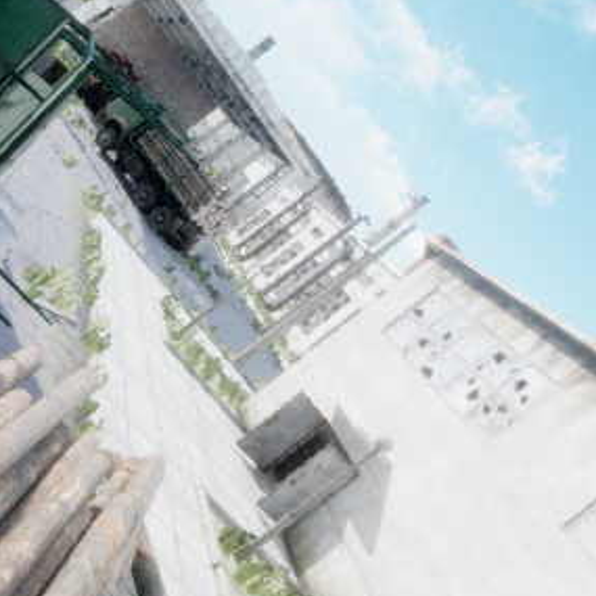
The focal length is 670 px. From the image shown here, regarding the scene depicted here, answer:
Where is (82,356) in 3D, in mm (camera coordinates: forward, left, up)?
(12040, 3870, -958)

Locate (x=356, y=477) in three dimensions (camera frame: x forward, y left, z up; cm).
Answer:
(1654, -129, -401)

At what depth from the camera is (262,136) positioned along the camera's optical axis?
4160cm

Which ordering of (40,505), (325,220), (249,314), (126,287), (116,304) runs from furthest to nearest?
(325,220), (249,314), (126,287), (116,304), (40,505)

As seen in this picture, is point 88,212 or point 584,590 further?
point 88,212

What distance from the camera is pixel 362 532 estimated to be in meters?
15.4

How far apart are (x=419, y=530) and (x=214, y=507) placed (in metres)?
4.28

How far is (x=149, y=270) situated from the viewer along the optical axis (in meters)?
23.5

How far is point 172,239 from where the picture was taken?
32.5m

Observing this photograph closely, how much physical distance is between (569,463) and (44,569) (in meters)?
10.7

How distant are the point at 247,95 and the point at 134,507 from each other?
29.8m

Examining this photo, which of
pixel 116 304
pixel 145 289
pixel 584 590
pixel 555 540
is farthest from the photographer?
pixel 145 289

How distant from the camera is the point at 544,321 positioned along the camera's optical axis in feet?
54.3

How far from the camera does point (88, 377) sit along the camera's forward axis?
919cm

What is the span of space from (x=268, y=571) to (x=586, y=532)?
18.7 m

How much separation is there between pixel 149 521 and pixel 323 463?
6409mm

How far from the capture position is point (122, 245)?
72.0 ft

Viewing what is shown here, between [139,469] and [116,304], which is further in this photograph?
[116,304]

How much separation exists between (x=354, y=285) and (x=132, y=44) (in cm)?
2766

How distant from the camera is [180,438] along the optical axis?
14.3 meters

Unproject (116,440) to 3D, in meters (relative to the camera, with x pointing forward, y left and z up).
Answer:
(11.06, 2.95, -2.18)

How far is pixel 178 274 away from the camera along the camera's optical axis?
29190 mm

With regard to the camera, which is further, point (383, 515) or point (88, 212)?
point (88, 212)
